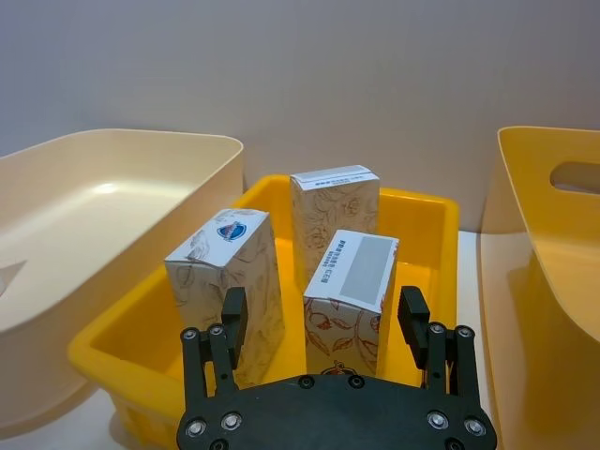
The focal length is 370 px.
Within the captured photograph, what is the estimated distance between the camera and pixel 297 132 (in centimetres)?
41.9

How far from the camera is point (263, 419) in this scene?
110 mm

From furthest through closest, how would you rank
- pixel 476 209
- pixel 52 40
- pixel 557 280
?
pixel 52 40, pixel 476 209, pixel 557 280

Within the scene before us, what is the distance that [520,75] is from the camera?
324mm

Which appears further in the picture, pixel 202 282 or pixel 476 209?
pixel 476 209

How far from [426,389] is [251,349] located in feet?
0.40

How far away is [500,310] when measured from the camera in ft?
0.77

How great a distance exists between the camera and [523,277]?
0.18 metres

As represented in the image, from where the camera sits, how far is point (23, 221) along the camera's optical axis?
1.364 ft

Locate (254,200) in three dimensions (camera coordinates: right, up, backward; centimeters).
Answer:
(-4.2, 2.2, -32.8)

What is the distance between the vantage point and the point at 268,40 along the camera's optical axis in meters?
0.38

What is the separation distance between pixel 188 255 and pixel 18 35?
0.51 meters

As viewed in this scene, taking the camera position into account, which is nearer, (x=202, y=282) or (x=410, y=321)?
(x=410, y=321)

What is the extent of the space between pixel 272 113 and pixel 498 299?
0.30 m

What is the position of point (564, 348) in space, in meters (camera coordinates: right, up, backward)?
(0.096, -0.045, -0.133)

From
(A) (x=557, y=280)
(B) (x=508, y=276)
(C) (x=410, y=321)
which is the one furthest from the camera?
(A) (x=557, y=280)

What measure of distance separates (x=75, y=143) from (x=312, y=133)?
31.0cm

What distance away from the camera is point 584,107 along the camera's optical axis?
0.32m

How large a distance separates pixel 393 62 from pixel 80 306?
1.076ft

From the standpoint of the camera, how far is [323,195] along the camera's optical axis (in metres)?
0.26

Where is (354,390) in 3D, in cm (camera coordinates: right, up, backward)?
(1.7, -5.3, -11.8)

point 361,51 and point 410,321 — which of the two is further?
point 361,51

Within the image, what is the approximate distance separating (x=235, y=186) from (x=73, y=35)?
0.29 meters
